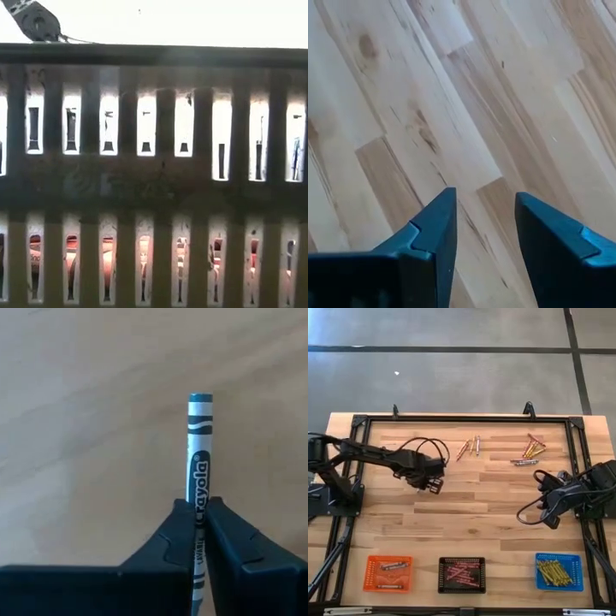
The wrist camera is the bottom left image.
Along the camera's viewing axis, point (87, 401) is 111 millimeters out.
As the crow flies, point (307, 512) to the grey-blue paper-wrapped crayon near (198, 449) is 59 millimeters.
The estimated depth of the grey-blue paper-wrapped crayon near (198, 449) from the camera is 94 millimeters.
